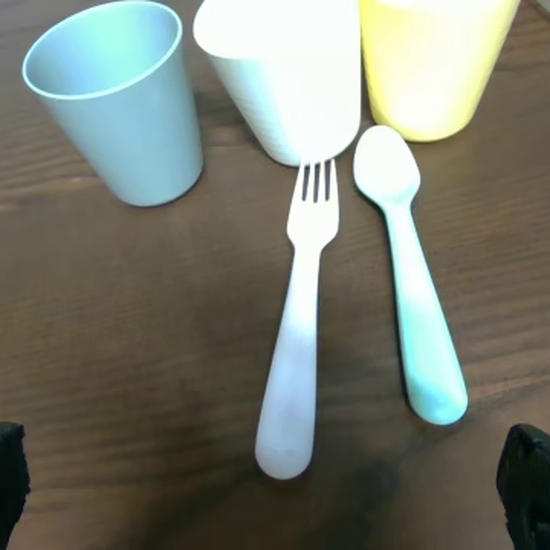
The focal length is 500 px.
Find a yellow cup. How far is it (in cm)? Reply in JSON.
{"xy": [430, 38], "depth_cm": 21.7}
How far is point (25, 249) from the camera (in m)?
0.28
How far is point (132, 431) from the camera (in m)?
0.21
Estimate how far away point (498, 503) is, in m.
0.17
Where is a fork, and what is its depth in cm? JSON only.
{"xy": [287, 419], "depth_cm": 19.2}
